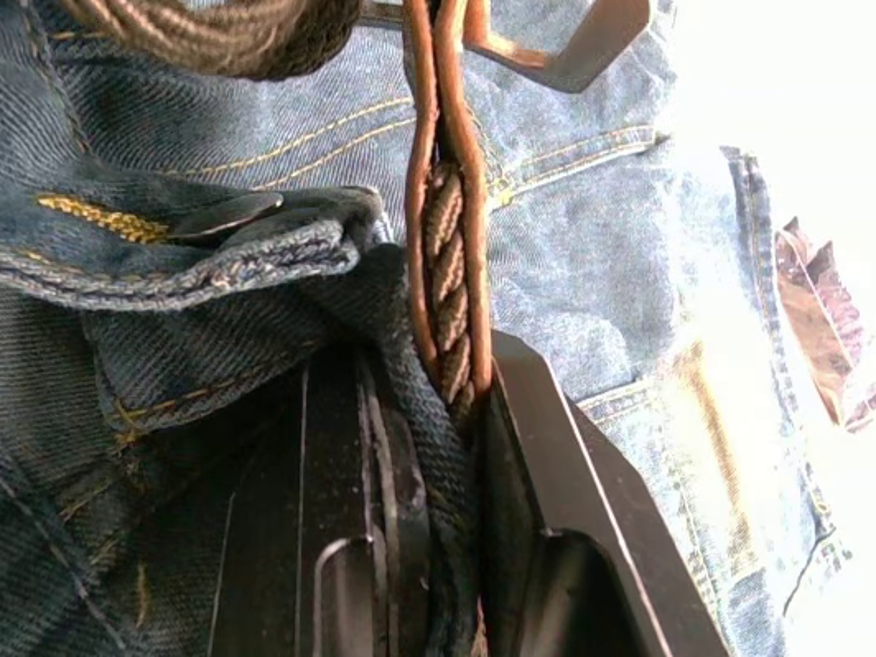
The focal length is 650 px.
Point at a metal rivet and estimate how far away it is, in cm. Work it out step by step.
Pixel: (203, 229)
Edge pixels: (169, 239), (281, 202)
Apparent size = √((281 − 169)² + (239 − 202)²) = 118 px
True size ≈ 1.5 cm
Distance = focal length × true size ÷ apparent size = 650 × 1.5 ÷ 118 = 8.3 cm
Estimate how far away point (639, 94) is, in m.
0.277
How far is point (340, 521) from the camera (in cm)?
5.9
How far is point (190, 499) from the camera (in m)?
0.094
